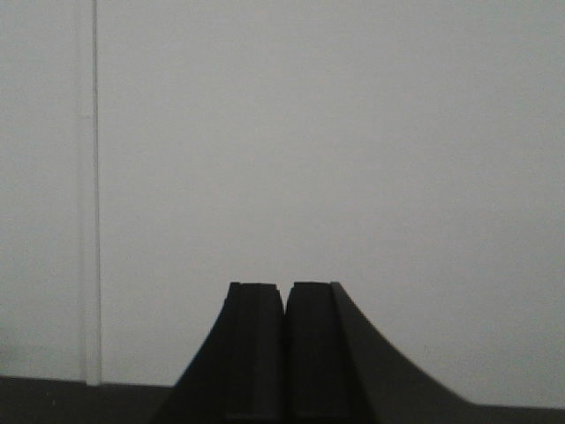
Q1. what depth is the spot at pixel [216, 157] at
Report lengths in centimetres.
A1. Approximately 85.6 centimetres

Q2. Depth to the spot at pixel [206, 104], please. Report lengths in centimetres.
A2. Approximately 85.2 centimetres

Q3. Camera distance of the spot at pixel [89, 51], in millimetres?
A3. Approximately 857 millimetres

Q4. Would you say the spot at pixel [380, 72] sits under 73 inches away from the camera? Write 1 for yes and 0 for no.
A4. 1

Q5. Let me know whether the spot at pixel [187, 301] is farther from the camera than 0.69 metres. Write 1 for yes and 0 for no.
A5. 1

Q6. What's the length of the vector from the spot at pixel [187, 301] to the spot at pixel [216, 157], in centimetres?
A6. Approximately 29.6 centimetres

